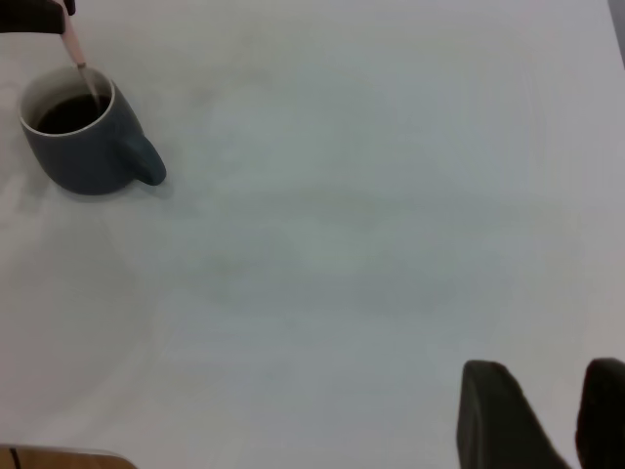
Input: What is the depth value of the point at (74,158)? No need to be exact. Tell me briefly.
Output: The point at (74,158) sits 52 cm from the camera.
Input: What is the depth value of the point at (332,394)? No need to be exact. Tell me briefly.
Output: The point at (332,394) sits 47 cm from the camera.
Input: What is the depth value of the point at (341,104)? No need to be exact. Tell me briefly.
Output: The point at (341,104) sits 62 cm from the camera.
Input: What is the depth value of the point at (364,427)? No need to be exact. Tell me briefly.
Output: The point at (364,427) sits 46 cm from the camera.
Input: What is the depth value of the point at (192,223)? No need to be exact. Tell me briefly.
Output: The point at (192,223) sits 55 cm from the camera.
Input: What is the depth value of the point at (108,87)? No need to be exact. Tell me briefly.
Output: The point at (108,87) sits 52 cm from the camera.
